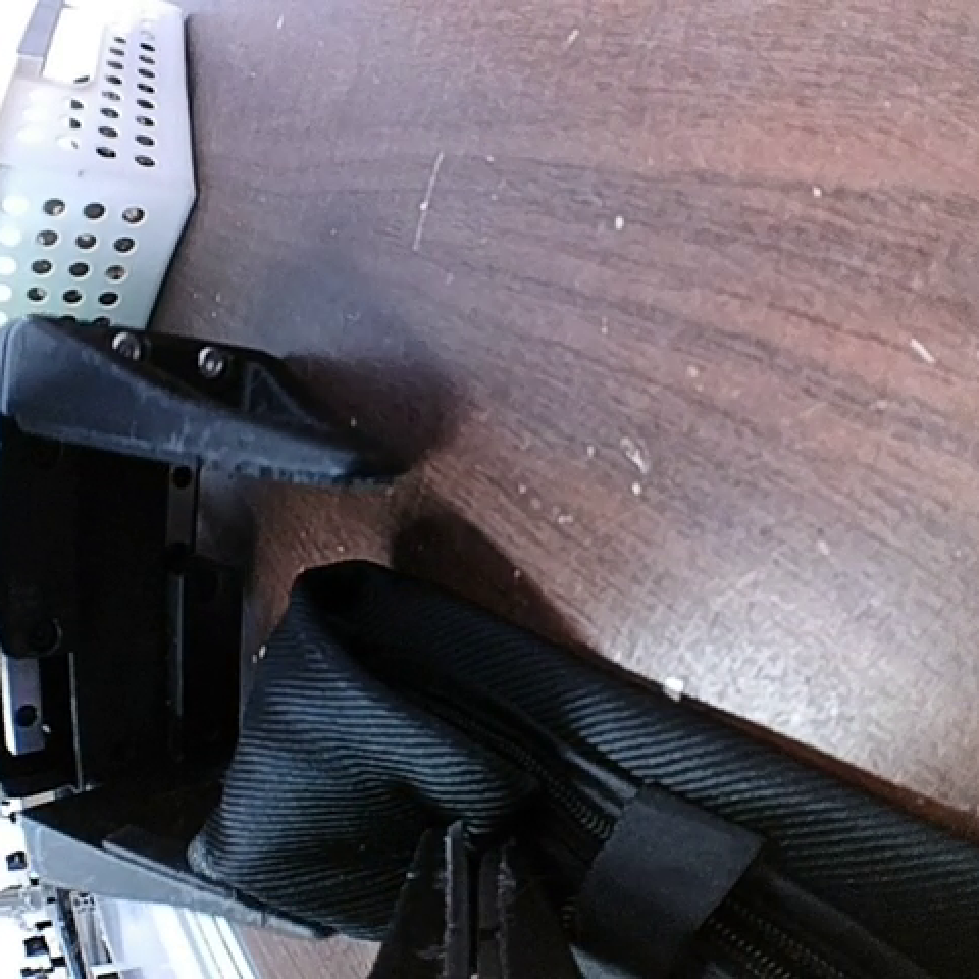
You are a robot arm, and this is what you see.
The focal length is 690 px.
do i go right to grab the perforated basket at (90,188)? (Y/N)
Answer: N
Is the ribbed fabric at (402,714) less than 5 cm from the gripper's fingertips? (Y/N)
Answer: Y
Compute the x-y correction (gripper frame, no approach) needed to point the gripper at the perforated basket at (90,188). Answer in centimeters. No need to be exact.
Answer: left by 14 / up by 10
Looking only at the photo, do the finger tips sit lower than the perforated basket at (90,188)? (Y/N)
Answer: Y
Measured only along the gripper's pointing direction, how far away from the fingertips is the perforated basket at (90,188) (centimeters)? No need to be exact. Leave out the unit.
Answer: 17
